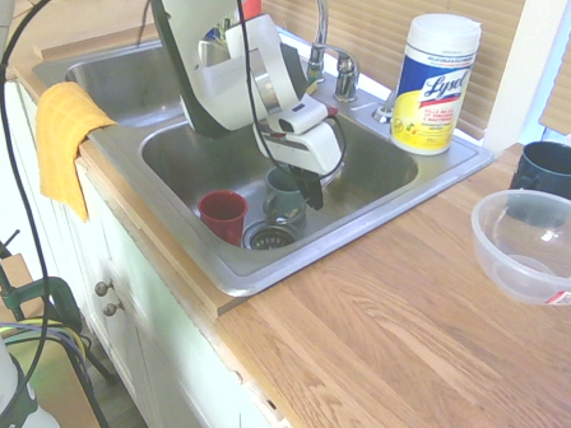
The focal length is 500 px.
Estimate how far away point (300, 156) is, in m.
0.819
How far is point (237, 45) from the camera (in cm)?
74.7
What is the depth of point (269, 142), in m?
0.885
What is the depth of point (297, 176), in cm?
88.3
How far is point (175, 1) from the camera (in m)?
0.531
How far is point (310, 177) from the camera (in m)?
0.859
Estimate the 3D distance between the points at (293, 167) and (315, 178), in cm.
4.3
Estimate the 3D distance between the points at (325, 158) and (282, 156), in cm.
12.1
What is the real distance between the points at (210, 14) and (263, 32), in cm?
18.3
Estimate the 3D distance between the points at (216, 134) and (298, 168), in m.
0.204
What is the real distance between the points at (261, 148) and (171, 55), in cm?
35.6
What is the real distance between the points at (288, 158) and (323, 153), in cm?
10.5
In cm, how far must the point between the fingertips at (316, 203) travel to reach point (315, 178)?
5.8
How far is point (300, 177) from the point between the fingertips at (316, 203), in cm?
6.3
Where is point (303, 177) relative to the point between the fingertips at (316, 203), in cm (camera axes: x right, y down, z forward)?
-2.8, -4.6, -4.0
